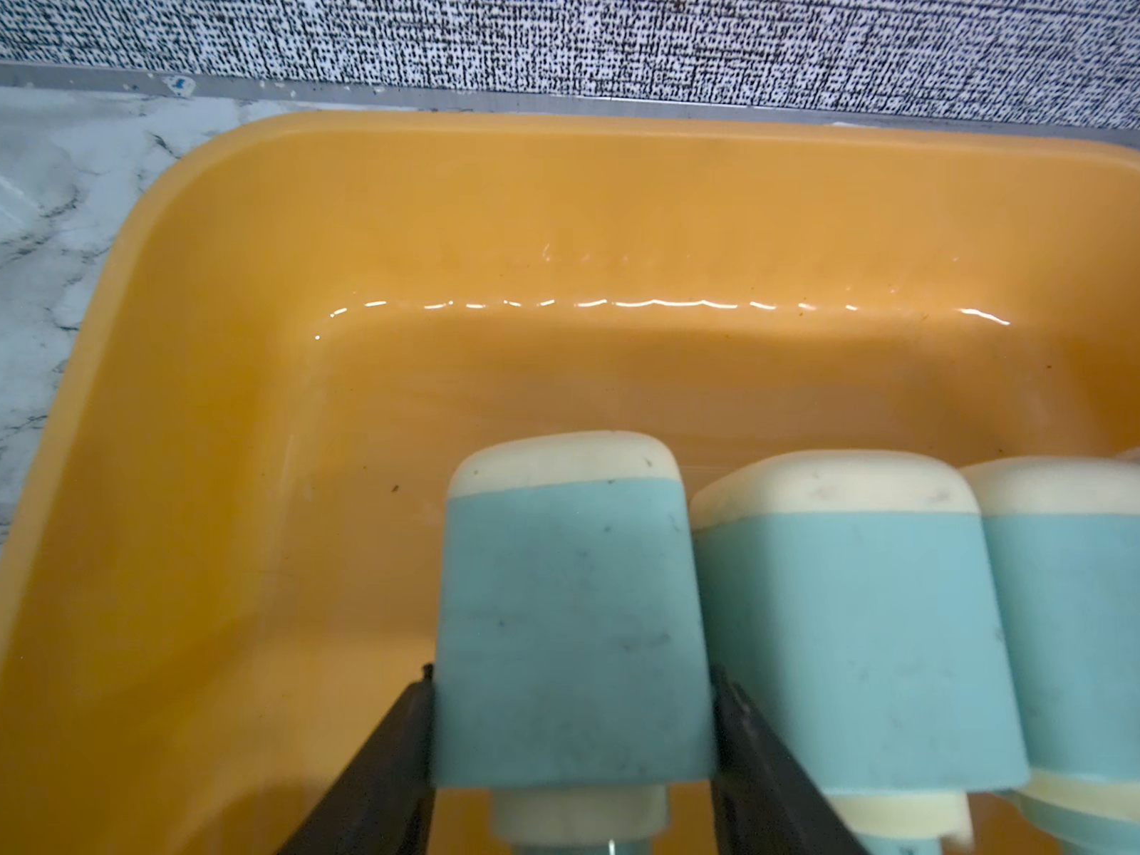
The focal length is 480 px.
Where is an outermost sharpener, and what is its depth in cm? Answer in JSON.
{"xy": [571, 654], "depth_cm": 8.2}
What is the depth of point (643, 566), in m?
0.086
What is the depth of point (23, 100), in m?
0.227
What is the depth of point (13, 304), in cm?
19.5
